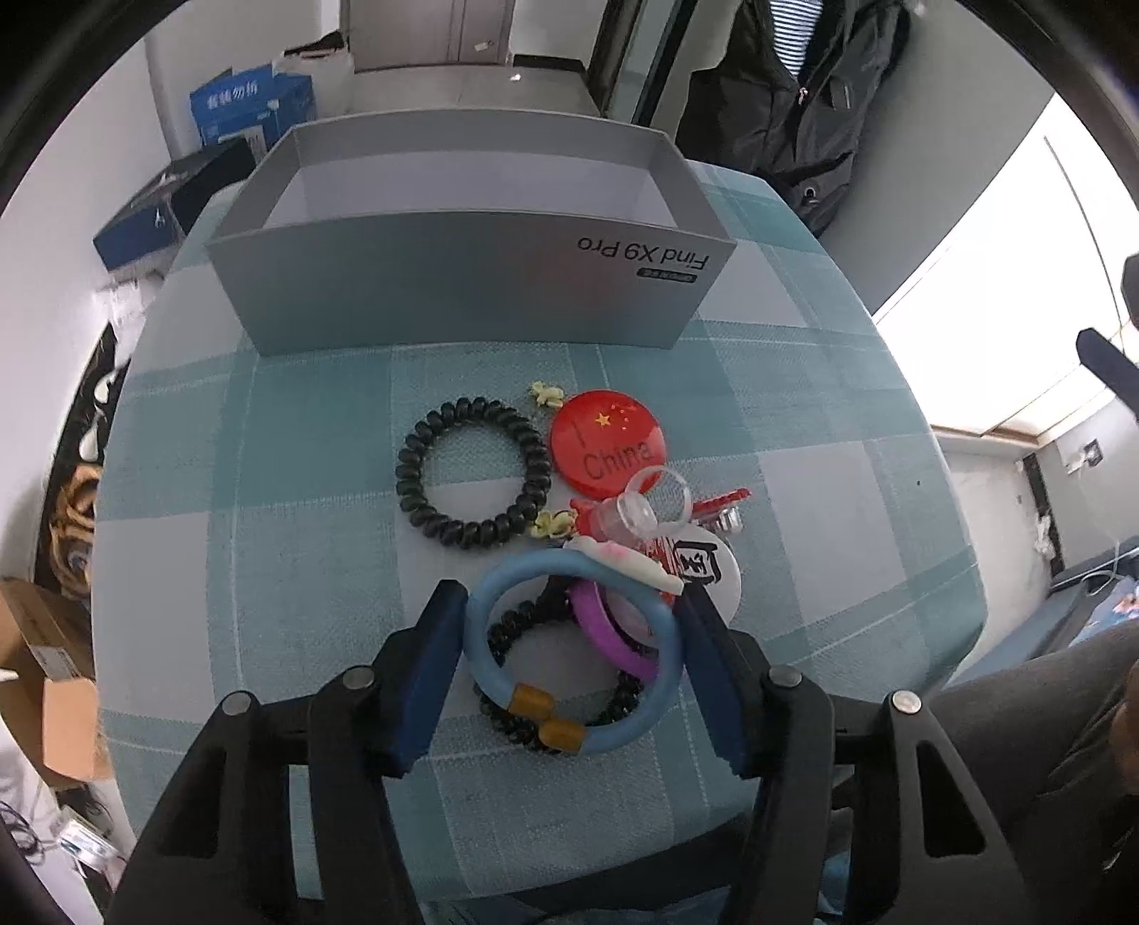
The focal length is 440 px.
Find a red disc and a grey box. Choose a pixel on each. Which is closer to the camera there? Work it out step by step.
Red disc: pixel (603, 438), depth ≈ 15.2 cm
Grey box: pixel (417, 226), depth ≈ 10.7 cm
Compare the depths: 10.7 < 15.2
Answer: grey box
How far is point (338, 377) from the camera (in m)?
0.146
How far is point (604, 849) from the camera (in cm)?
10.4
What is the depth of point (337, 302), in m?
0.128
